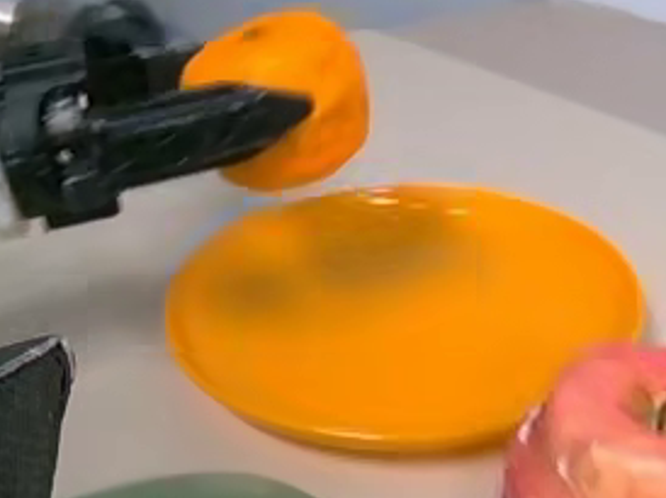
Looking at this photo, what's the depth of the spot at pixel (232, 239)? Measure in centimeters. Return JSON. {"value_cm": 46.6}
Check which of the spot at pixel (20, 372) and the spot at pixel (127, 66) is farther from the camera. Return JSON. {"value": "spot at pixel (127, 66)"}
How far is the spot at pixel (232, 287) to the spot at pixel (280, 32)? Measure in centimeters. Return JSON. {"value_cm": 14.0}
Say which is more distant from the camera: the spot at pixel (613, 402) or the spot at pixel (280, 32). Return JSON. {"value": "spot at pixel (280, 32)"}
